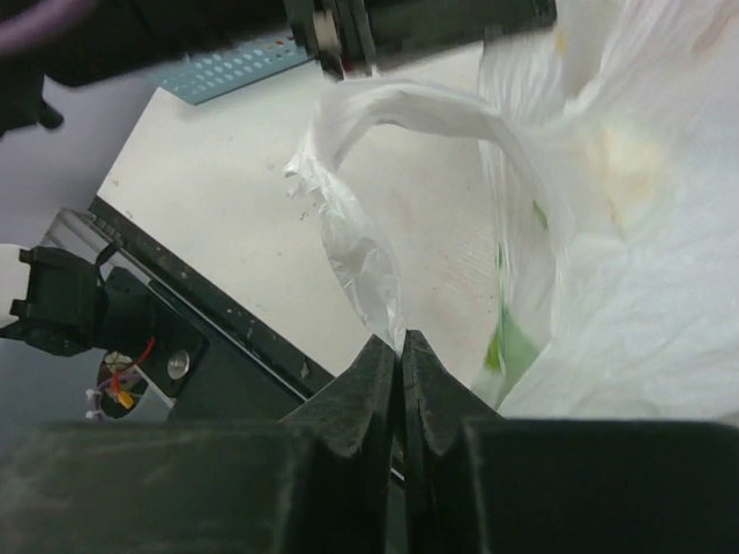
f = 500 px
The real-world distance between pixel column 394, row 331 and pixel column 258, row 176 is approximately 461 mm.
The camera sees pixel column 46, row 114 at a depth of 236 mm.
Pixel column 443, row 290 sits 401 mm from the camera.
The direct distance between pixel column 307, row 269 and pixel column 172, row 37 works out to 301 mm.
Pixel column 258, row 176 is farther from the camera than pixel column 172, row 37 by 362 mm.
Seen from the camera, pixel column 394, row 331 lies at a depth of 129 mm.
